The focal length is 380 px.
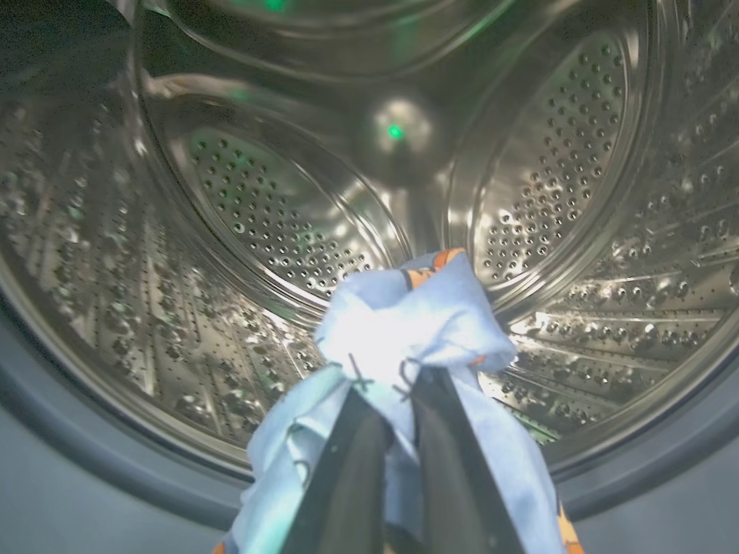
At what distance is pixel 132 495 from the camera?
0.548ft

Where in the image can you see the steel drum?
(265, 215)

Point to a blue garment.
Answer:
(412, 323)

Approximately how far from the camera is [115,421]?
0.563 ft

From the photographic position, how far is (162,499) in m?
0.175

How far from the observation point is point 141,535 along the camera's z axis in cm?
16.1

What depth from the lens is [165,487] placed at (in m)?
0.174

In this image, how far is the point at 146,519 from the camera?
0.544ft

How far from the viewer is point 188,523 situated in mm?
178
